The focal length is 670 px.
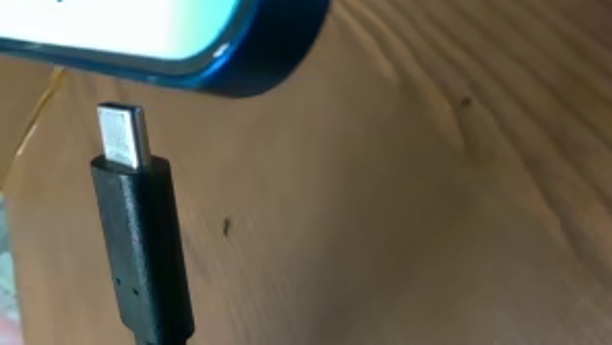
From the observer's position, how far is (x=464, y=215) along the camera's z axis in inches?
13.42

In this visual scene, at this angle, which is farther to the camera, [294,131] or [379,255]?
[294,131]

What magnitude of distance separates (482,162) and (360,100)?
9.4 centimetres

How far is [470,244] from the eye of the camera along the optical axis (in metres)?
0.335

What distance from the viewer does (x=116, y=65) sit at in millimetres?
61

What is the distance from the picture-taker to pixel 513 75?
0.345 m

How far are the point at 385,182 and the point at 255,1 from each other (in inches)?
13.13

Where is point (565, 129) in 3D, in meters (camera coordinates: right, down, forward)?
(0.108, -0.019, 0.319)

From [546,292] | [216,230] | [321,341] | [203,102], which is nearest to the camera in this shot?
[546,292]

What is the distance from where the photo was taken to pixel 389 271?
1.186 ft

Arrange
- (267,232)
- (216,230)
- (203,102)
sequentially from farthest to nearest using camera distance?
(203,102), (216,230), (267,232)

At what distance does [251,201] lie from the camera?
0.459 m

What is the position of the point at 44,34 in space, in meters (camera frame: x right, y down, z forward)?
(-0.030, -0.016, 0.073)

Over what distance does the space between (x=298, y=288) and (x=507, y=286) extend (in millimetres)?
128

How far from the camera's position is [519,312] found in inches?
12.15

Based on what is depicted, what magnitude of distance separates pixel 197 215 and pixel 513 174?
24.4cm

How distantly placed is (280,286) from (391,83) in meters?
0.136

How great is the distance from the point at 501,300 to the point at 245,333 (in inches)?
6.65

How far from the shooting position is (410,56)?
39.5 cm

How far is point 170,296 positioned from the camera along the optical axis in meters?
0.081

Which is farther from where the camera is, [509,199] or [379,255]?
[379,255]

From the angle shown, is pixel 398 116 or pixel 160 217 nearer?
pixel 160 217

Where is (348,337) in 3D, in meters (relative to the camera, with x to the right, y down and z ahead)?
(0.021, 0.088, 0.367)
